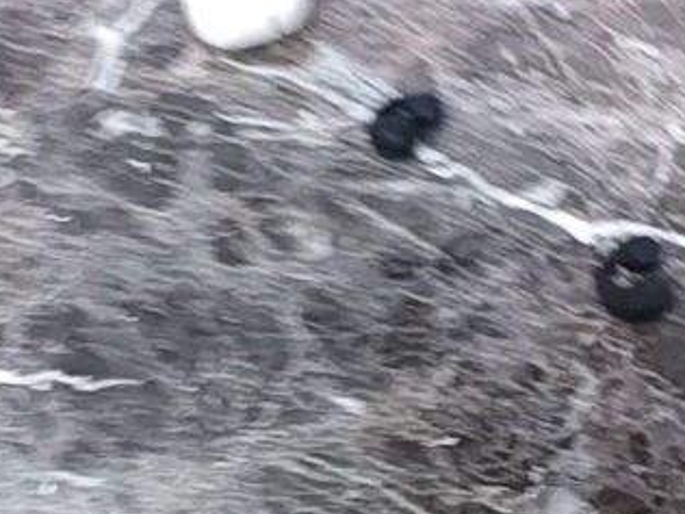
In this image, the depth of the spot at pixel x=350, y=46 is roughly 26.0cm.
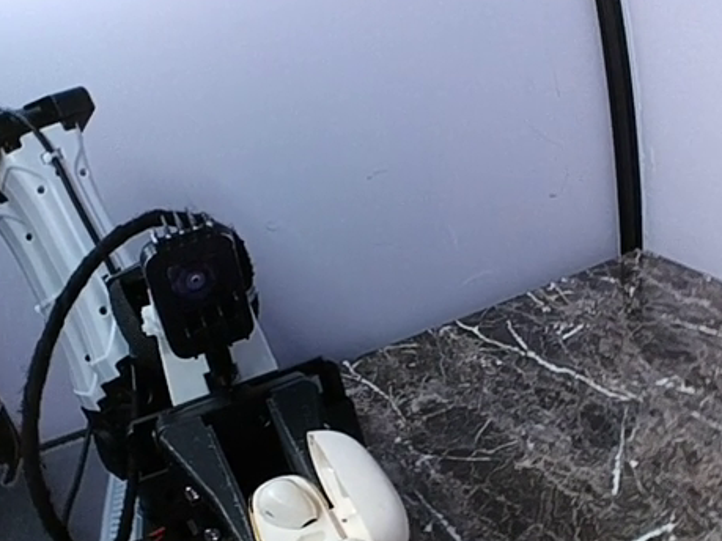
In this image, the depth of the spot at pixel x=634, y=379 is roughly 51.1cm.
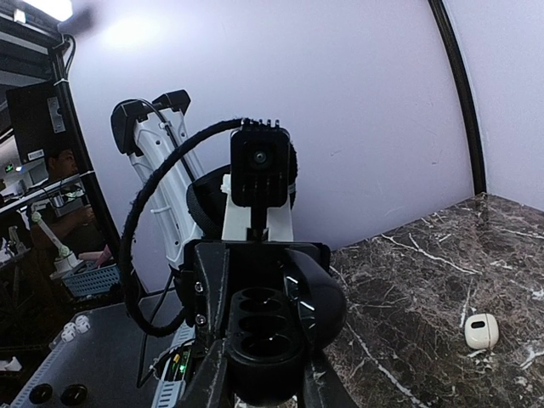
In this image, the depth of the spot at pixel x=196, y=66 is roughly 60.4cm.
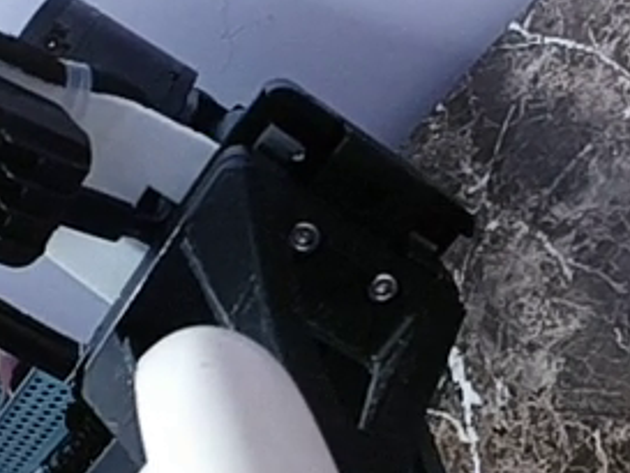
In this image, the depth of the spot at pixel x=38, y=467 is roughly 90.2cm.
